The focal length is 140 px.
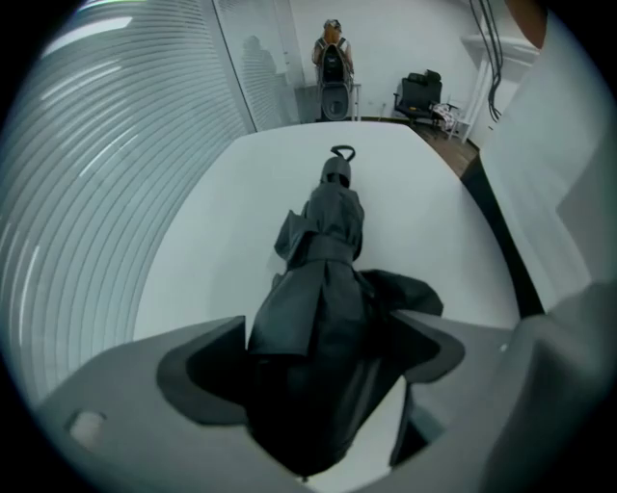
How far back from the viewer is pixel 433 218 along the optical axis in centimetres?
20.0

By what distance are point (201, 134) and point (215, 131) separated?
2.93 inches

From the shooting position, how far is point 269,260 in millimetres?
197

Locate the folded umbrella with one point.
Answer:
[334,241]

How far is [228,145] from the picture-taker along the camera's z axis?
18.74 inches

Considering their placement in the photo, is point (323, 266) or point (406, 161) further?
point (406, 161)

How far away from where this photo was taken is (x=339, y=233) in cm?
12.2

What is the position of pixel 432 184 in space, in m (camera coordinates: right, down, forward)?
(0.250, -0.128, 0.238)

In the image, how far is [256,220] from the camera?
0.237 meters

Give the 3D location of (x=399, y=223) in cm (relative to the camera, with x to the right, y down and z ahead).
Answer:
(13.6, -3.4, 20.5)

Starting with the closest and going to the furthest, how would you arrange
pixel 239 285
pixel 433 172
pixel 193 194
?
pixel 239 285 < pixel 433 172 < pixel 193 194

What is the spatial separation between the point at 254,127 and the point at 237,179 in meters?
0.582

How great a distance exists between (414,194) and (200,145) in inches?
23.93

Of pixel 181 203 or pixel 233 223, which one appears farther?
pixel 181 203

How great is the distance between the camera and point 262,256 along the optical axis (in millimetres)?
201

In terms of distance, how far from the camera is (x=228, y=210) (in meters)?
0.263

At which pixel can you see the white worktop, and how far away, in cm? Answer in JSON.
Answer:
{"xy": [202, 220], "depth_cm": 26.2}

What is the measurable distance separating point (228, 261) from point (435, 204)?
14.43 inches

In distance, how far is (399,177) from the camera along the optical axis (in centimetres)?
25.6
